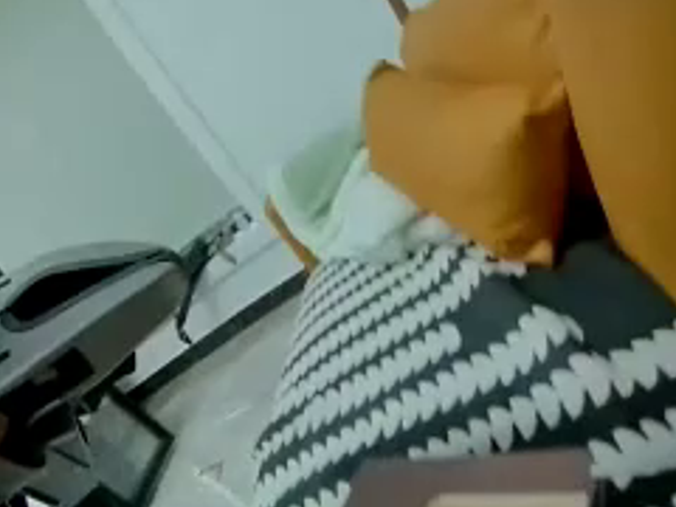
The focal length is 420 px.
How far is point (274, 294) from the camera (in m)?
2.26
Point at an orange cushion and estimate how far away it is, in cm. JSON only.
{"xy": [480, 153], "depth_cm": 37.2}
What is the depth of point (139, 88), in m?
1.76
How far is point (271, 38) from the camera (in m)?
1.61
